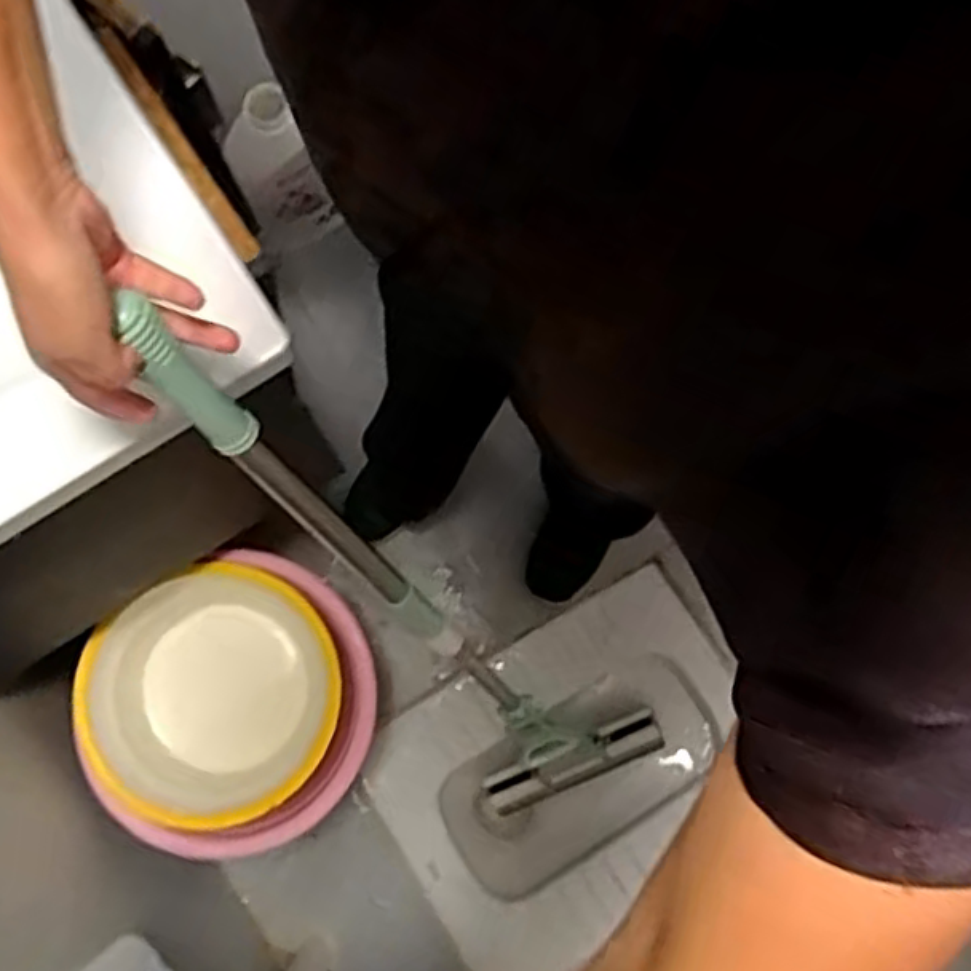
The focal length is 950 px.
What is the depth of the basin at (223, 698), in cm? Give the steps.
Edge pixels: (71, 701), (343, 699)
Physical span ≈ 32.5 cm
Span in pixels = sqrt((343 - 71)^2 + (701 - 699)^2) = 272 px
Depth = focal length * physical span / span in pixels = 950 * 32.5 / 272 = 113.5 cm
